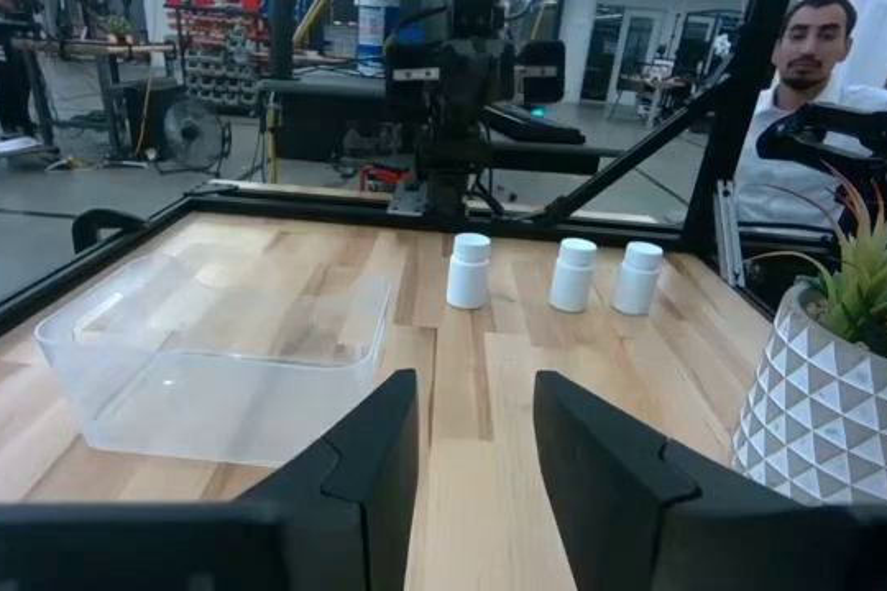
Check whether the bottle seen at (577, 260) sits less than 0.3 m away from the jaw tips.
No.
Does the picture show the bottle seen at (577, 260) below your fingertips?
No.
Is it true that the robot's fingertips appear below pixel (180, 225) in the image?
Yes.
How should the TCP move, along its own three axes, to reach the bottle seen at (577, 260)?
Right 0.135 m, then down 0.088 m, then forward 0.415 m.
